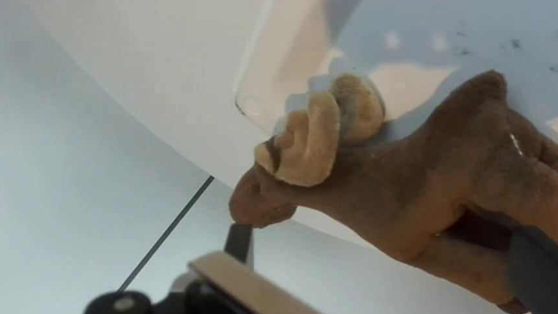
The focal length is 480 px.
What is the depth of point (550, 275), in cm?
13.8
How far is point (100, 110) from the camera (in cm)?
107.4
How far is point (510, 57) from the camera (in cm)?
21.3
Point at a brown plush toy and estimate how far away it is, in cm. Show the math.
Location: (433, 191)
Opposite edges: (418, 268), (492, 71)
Size in the image = sqrt((492 - 418)^2 + (268 - 71)^2) = 210 px
Actual size ≈ 10.4 cm
Depth = focal length * actual size / size in the image = 480 * 10.4 / 210 = 23.8 cm
